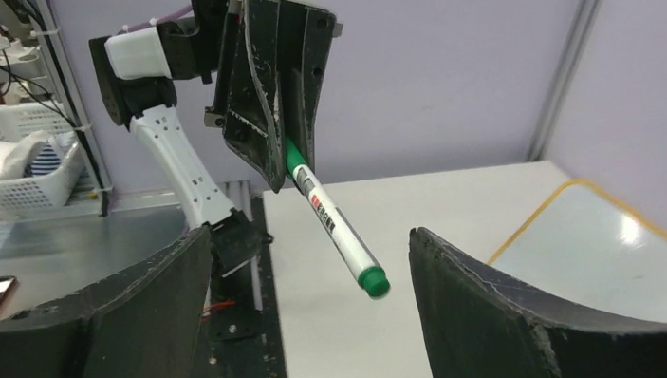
Looking at this photo, what's the depth of the point at [42, 260]?
Answer:
around 28.0 inches
Is the point at [547, 136] in front of the point at [507, 272], as seen from the camera? Yes or no?
Answer:
no
Please verify whether the lens is less than 10 inches from the point at [217, 307]. Yes or no?
Answer:
no
Quick one: the point at [406, 137] nearer the lens than the point at [54, 347]? Yes or no?
Answer:
no
Distance of the point at [312, 321] from camera < 60 inches? Yes or no?
Answer:
yes
Give the 3D distance separating the point at [42, 260] and the point at [547, 136].
Answer:
around 44.2 inches
